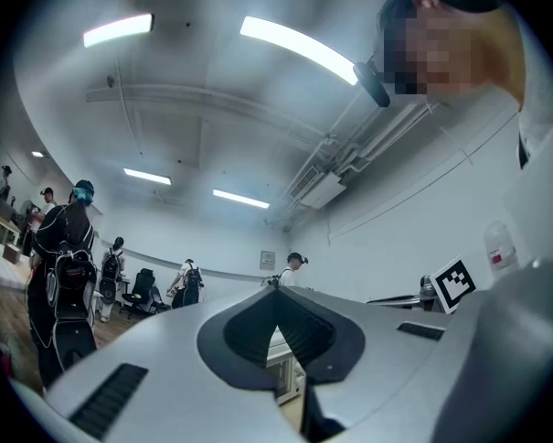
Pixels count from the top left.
[request] From the camera, how far is the spot at pixel (386, 236)?
[reply] approximately 1.7 m
[request] What's the distance from my viewpoint to the spot at pixel (398, 257)?
[reply] approximately 1.5 m
[request] Depth of the spot at pixel (198, 133) from the viewer?
[reply] approximately 2.1 m
[request] Please compute the straight-line distance between the spot at pixel (356, 262) and the spot at pixel (386, 236).
[reply] approximately 0.7 m
[request] Depth comparison between the spot at pixel (404, 210) and the spot at pixel (251, 235): which is farther?
[reply] the spot at pixel (251, 235)
[request] How far is the spot at pixel (356, 262) from where the picture was taken?
[reply] approximately 2.1 m
